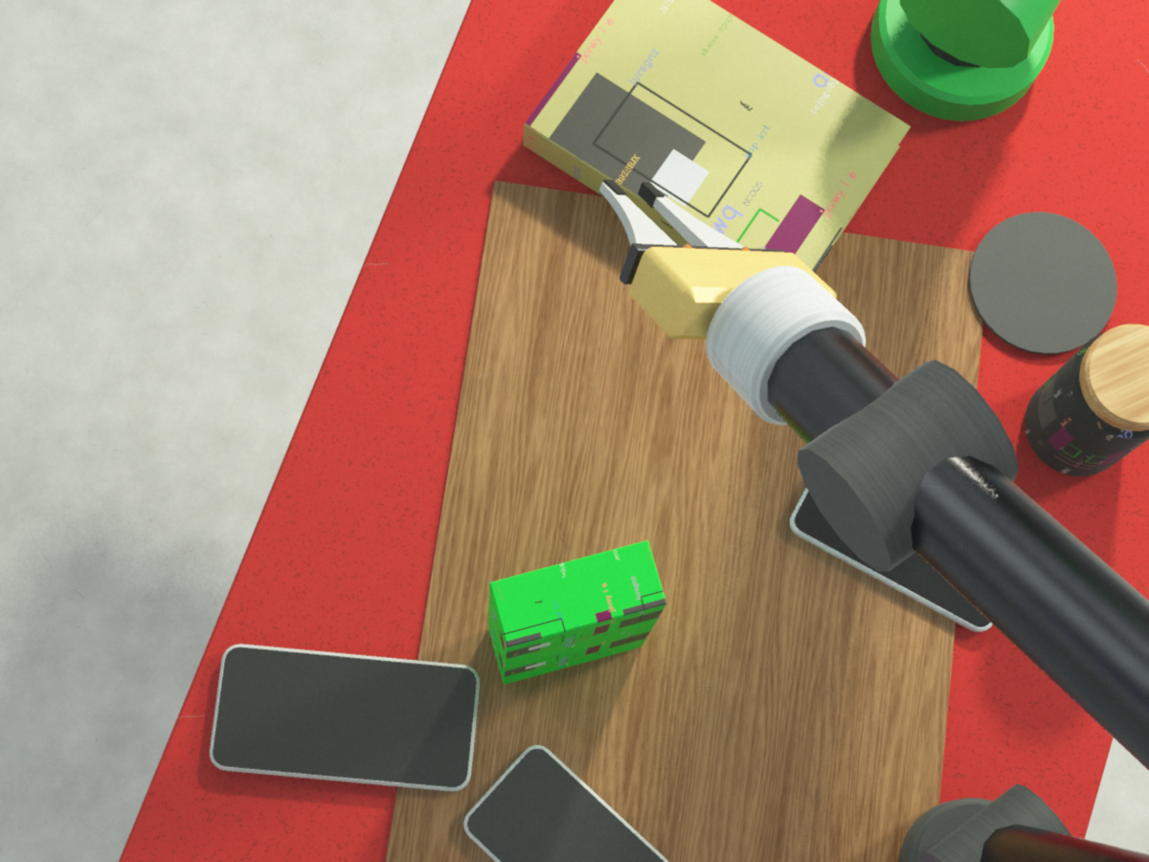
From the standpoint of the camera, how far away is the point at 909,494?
762 millimetres

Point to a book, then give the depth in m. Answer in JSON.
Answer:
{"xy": [715, 126], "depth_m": 1.258}

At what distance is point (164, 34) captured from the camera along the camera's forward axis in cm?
220.0

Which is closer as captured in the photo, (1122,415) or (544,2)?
(1122,415)

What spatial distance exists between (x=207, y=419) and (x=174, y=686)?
0.289 meters

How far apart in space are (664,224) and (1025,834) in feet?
1.488

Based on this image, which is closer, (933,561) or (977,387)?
(933,561)

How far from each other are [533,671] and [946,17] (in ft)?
1.571

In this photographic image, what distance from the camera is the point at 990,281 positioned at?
127.4cm

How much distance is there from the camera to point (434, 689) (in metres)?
1.188

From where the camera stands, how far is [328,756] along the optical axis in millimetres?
1175

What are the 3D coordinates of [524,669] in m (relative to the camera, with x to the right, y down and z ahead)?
(-0.030, 0.142, 1.152)

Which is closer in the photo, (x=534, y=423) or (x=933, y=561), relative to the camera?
(x=933, y=561)

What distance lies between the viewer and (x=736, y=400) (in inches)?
49.22

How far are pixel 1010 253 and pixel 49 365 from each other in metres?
1.189

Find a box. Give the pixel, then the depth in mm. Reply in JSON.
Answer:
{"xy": [574, 611], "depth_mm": 1039}

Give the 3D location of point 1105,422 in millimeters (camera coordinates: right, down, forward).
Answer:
(314, -5, 1143)

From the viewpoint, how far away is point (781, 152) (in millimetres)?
1256

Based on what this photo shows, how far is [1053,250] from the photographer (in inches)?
50.44
